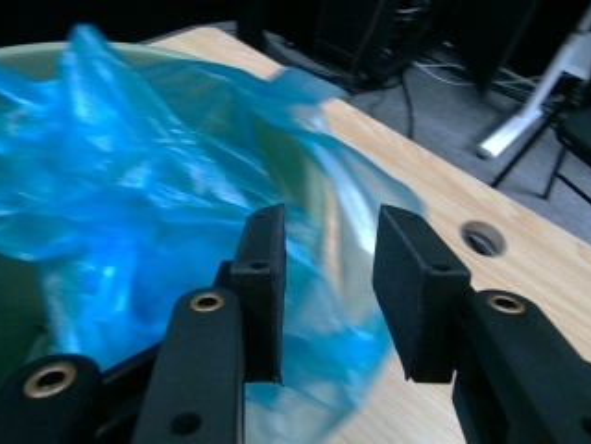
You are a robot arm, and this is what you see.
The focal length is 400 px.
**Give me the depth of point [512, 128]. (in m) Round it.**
1.6

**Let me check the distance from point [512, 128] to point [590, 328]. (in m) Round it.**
1.5

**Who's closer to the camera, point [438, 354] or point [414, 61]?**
point [438, 354]

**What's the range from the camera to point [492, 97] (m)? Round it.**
1.8

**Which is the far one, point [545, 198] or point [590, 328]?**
point [545, 198]

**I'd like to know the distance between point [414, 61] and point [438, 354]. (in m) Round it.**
2.1

